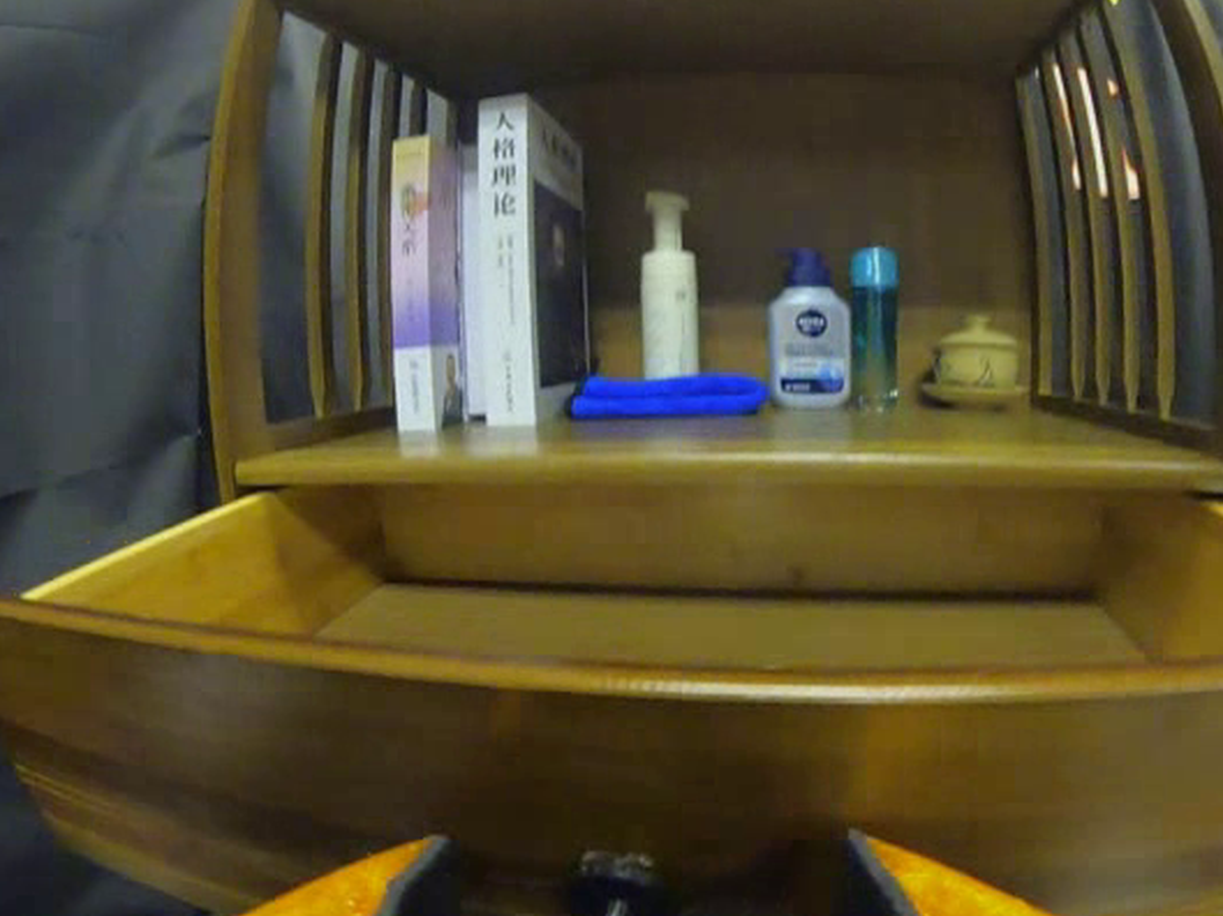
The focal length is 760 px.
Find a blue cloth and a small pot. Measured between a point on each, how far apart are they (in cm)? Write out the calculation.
Blue cloth: pixel (669, 396), depth: about 50.2 cm
Small pot: pixel (976, 364), depth: about 52.1 cm
Difference in the image plane: about 23.6 cm
Depth difference = 52.1 - 50.2 = 1.9 cm
Straight-line distance = sqrt(difference in the image plane^2 + depth difference^2) = sqrt(23.6^2 + 1.9^2) = 23.7 cm
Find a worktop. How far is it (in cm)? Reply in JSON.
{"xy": [761, 447], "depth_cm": 35.2}
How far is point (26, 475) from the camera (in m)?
0.659
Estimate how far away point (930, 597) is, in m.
0.441
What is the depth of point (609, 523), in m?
0.456
